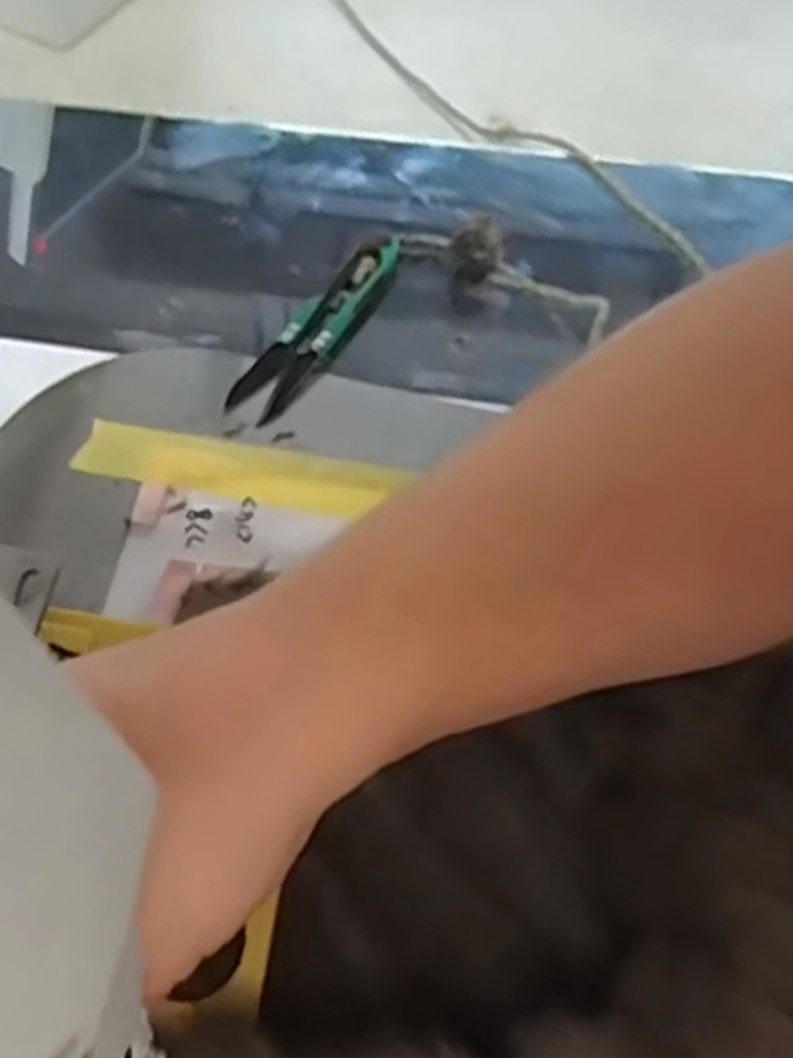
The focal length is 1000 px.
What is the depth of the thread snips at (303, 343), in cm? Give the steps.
Edge pixels: (384, 239), (232, 411)
Physical span ≈ 9.3 cm
Span in pixels = √((384 - 232)² + (411 - 239)²) = 230 px
Depth = focal length · physical span / span in pixels = 1000 · 9.3 / 230 = 40.4 cm
